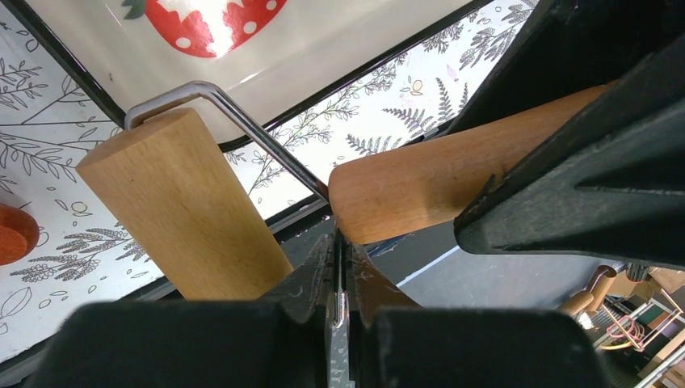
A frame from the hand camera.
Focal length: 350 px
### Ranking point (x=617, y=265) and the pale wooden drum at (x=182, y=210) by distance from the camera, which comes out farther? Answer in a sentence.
Between point (x=617, y=265) and the pale wooden drum at (x=182, y=210), the one lying at greater depth is point (x=617, y=265).

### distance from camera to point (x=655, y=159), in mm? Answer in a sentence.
In camera coordinates, point (x=655, y=159) has a depth of 70mm.

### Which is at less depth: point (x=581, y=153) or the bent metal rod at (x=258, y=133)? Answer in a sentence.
In the comparison between point (x=581, y=153) and the bent metal rod at (x=258, y=133), the closer to the camera is point (x=581, y=153).

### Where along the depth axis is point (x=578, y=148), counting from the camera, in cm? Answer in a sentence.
Looking through the camera, point (x=578, y=148) is about 7.1cm away.

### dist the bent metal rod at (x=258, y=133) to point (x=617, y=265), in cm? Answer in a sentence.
The distance of the bent metal rod at (x=258, y=133) from point (x=617, y=265) is about 80.4cm.

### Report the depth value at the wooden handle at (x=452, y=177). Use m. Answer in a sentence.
The distance between the lens and the wooden handle at (x=452, y=177) is 0.100m.

